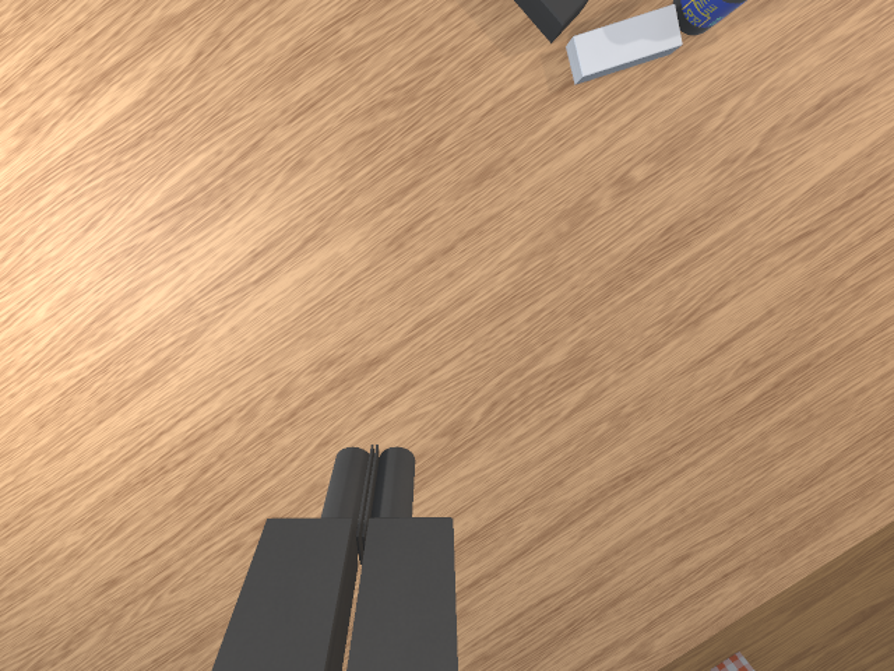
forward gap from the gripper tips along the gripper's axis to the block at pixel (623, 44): 350 millimeters
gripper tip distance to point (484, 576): 416 millimeters
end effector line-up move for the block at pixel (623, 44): 176 millimeters right / 114 millimeters up
